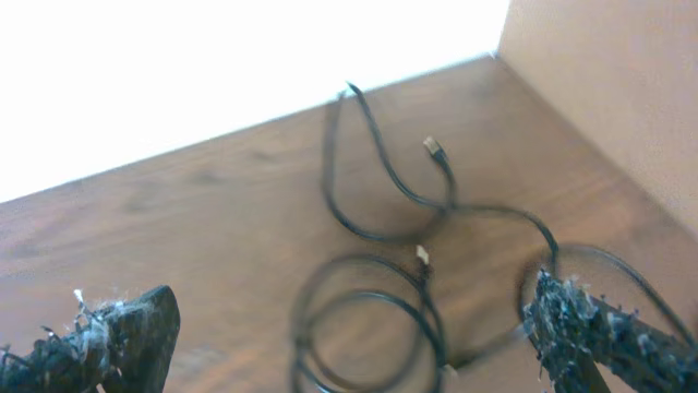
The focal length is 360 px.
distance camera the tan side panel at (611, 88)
The camera is 38.4 cm from the tan side panel at (611, 88).

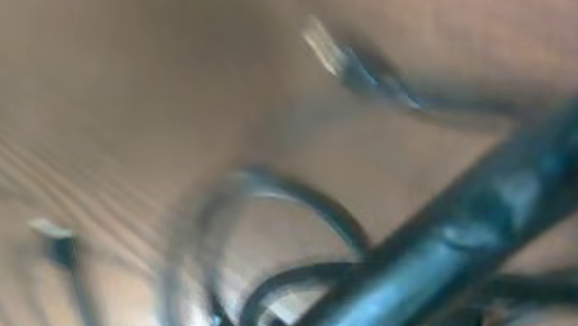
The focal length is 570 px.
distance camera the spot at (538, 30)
The camera is 30.1 cm from the spot at (538, 30).

